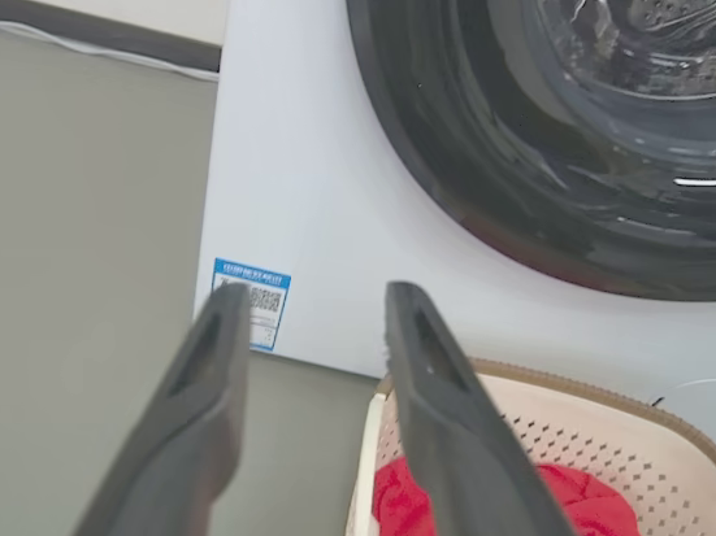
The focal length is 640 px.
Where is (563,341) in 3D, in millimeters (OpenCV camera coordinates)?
(186, 67, 598)

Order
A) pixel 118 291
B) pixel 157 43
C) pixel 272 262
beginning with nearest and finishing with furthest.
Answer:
pixel 272 262 → pixel 118 291 → pixel 157 43

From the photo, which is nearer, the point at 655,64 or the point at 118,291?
the point at 655,64

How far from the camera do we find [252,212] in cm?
49.3

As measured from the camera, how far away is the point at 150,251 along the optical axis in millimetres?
685

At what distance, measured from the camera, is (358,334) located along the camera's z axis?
0.585 meters

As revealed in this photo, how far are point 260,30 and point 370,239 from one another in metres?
0.186

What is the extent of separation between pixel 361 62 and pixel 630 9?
7.53 inches

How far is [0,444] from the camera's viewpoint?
49.7cm

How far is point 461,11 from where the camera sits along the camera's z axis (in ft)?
1.309

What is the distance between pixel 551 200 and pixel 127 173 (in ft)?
1.661

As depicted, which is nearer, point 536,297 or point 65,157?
point 536,297

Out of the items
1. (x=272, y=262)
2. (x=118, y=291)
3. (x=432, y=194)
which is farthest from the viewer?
(x=118, y=291)

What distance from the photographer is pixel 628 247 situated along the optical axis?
1.635ft

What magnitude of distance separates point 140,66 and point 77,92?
121 mm

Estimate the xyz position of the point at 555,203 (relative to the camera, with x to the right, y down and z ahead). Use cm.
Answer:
(14.5, -4.9, 48.3)

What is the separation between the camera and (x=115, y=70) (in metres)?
0.894

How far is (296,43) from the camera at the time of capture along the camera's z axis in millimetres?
402

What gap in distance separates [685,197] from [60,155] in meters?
0.657

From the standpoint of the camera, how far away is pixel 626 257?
1.651ft

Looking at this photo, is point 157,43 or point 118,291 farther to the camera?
point 157,43

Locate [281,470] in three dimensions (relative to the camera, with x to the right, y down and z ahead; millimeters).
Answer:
(-68, 174, 554)

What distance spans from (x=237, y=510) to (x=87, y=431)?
141 mm
